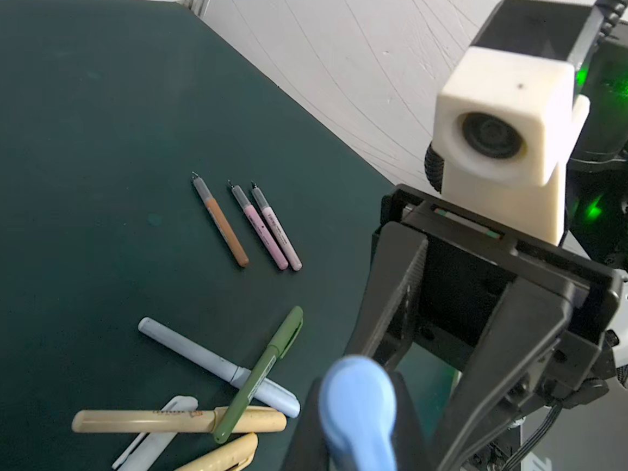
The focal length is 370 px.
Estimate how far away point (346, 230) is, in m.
0.494
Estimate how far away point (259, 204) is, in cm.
43.4
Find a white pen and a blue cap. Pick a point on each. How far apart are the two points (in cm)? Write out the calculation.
White pen: at (273, 394), depth: about 28.4 cm
Blue cap: at (360, 458), depth: about 6.3 cm
Offset across the image: about 12.0 cm
Depth offset = 28.4 - 6.3 = 22.1 cm
Distance = sqrt(offset across the image^2 + depth offset^2) = sqrt(12.0^2 + 22.1^2) = 25.1 cm
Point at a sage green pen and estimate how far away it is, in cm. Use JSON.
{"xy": [287, 331], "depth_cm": 32.6}
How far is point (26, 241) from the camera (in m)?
0.279
